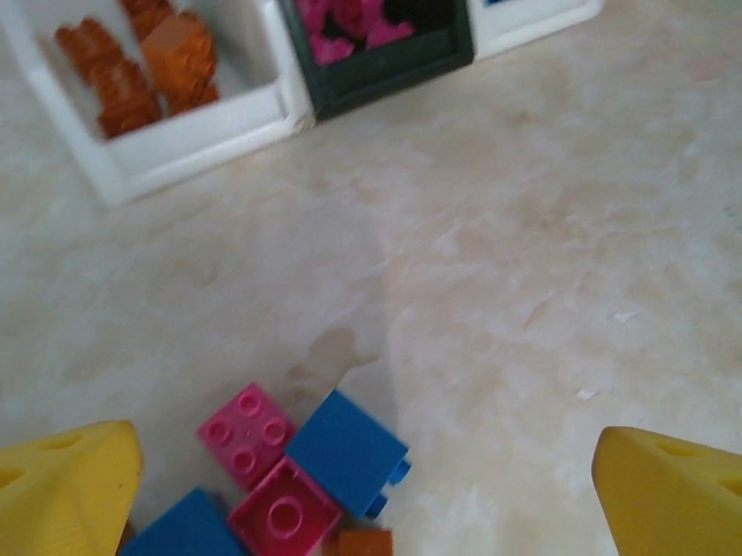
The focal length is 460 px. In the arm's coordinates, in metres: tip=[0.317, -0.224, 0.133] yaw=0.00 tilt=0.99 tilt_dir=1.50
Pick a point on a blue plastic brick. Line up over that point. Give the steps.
Blue plastic brick: pixel (343, 448)
Where the gripper would land: (342, 491)
Gap right in the image ≈ 0.000 m
Gap up in the image ≈ 0.015 m
Image right, in the arm's axes = (cos(yaw), sin(yaw)) = (cos(0.00), sin(0.00)) = (1.000, 0.000)
Image up, in the arm's axes = (-sin(yaw), cos(yaw)) = (0.000, 1.000)
Move = gap right · image right + gap up · image up = 0.000 · (1.000, 0.000) + 0.015 · (0.000, 1.000) = (0.000, 0.015) m
Goal = tip + move = (0.317, -0.224) + (0.000, 0.015) = (0.317, -0.209) m
Distance to move = √(0.000² + 0.015²) = 0.015 m
Lined up already (within 0.02 m)? 0.015 < 0.02, so yes
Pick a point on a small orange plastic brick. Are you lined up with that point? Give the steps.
Small orange plastic brick: pixel (379, 538)
Where the gripper would land: (342, 491)
Gap right in the image ≈ 0.014 m
Gap up in the image ≈ -0.015 m
Image right, in the arm's axes = (cos(yaw), sin(yaw)) = (cos(0.00), sin(0.00)) = (1.000, 0.000)
Image up, in the arm's axes = (-sin(yaw), cos(yaw)) = (0.000, 1.000)
Move = gap right · image right + gap up · image up = 0.014 · (1.000, 0.000) + (-0.015) · (0.000, 1.000) = (0.014, -0.015) m
Goal = tip + move = (0.317, -0.224) + (0.014, -0.015) = (0.331, -0.239) m
Distance to move = √(0.014² + (-0.015)²) = 0.021 m
Lined up (within 0.02 m)? 0.021 ≥ 0.02, so no
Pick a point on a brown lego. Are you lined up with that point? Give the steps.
Brown lego: pixel (88, 45)
Where the gripper would land: (342, 491)
Gap right in the image ≈ -0.169 m
Gap up in the image ≈ 0.254 m
Image right, in the arm's axes = (cos(yaw), sin(yaw)) = (cos(0.00), sin(0.00)) = (1.000, 0.000)
Image up, in the arm's axes = (-sin(yaw), cos(yaw)) = (0.000, 1.000)
Move = gap right · image right + gap up · image up = -0.169 · (1.000, 0.000) + 0.254 · (0.000, 1.000) = (-0.169, 0.254) m
Goal = tip + move = (0.317, -0.224) + (-0.169, 0.254) = (0.148, 0.030) m
Distance to move = √((-0.169)² + 0.254²) = 0.305 m
Lined up (within 0.02 m)? 0.305 ≥ 0.02, so no
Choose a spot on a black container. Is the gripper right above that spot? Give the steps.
Black container: pixel (341, 86)
Where the gripper would land: (342, 491)
Gap right in the image ≈ -0.008 m
Gap up in the image ≈ 0.212 m
Image right, in the arm's axes = (cos(yaw), sin(yaw)) = (cos(0.00), sin(0.00)) = (1.000, 0.000)
Image up, in the arm's axes = (-sin(yaw), cos(yaw)) = (0.000, 1.000)
Move = gap right · image right + gap up · image up = -0.008 · (1.000, 0.000) + 0.212 · (0.000, 1.000) = (-0.008, 0.212) m
Goal = tip + move = (0.317, -0.224) + (-0.008, 0.212) = (0.309, -0.012) m
Distance to move = √((-0.008)² + 0.212²) = 0.212 m
Lined up (within 0.02 m)? 0.212 ≥ 0.02, so no
